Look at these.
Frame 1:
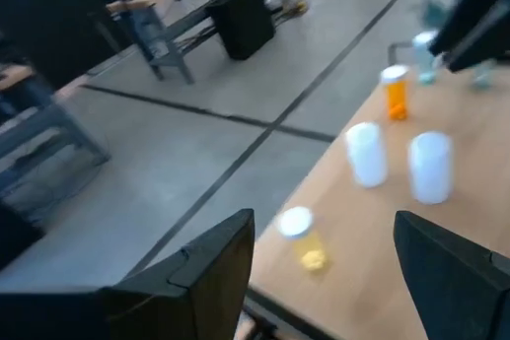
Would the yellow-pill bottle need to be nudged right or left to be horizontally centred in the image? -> Left
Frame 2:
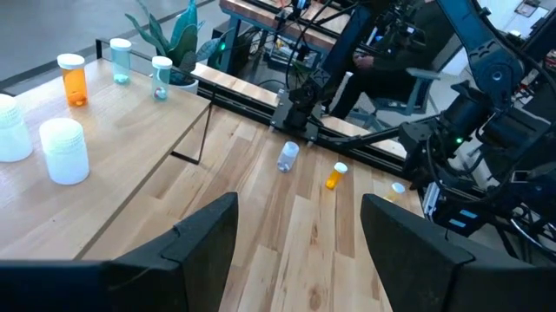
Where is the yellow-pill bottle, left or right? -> Left
